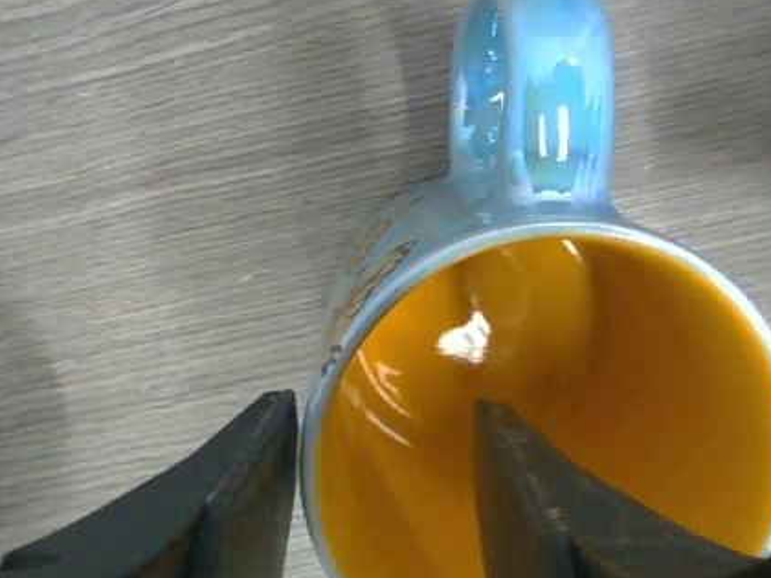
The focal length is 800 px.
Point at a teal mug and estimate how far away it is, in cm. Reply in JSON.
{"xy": [511, 298], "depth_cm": 21.2}
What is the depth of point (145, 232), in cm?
23.3
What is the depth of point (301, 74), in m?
0.224
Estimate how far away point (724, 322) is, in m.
0.135
